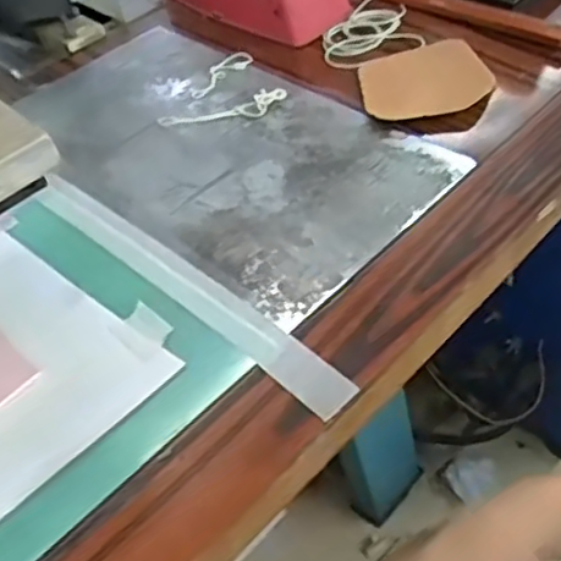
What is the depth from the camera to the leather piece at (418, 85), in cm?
57.7
